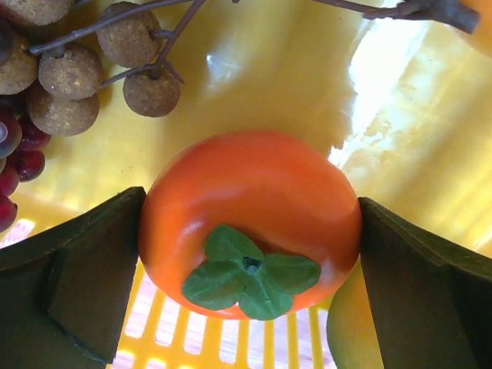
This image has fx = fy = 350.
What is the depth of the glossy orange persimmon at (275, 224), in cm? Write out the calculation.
True size ~ 7.8 cm
Opposite edges: (141, 224), (360, 224)
Size in pixels = 360 - 141 = 219 px
Distance from the camera = focal length * true size / size in pixels = 350 * 7.8 / 219 = 12.5 cm
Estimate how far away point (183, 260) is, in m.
0.117
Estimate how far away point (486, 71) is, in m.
0.144
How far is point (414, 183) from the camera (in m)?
0.177
